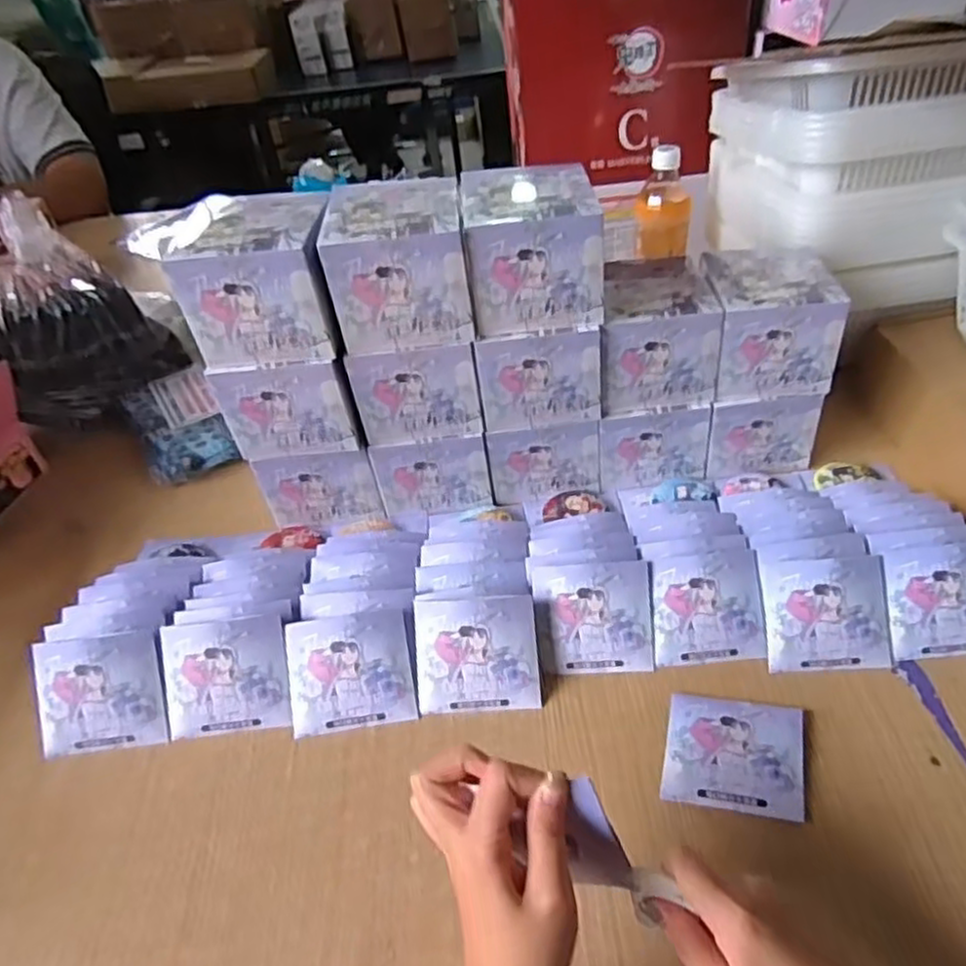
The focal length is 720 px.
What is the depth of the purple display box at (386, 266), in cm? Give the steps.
Endpoints: (383, 182), (403, 350)
Real size ≈ 13.9 cm
Size in the image = √((403 - 383)² + (350 - 182)²) = 169 px
Distance from the camera = focal length · real size / size in the image = 720 · 13.9 / 169 = 59.2 cm
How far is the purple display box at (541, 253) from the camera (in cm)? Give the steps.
Endpoints: (531, 168), (531, 334)
Real size ≈ 13.9 cm
Size in the image = 334 - 168 = 166 px
Distance from the camera = focal length · real size / size in the image = 720 · 13.9 / 166 = 60.3 cm
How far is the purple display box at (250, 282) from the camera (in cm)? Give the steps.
Endpoints: (167, 282), (326, 282)
Real size ≈ 12.9 cm
Size in the image = 326 - 167 = 159 px
Distance from the camera = focal length · real size / size in the image = 720 · 12.9 / 159 = 58.4 cm
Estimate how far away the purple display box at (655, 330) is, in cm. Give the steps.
Endpoints: (660, 264), (660, 411)
Real size ≈ 13.7 cm
Size in the image = 411 - 264 = 147 px
Distance from the camera = focal length · real size / size in the image = 720 · 13.7 / 147 = 67.1 cm
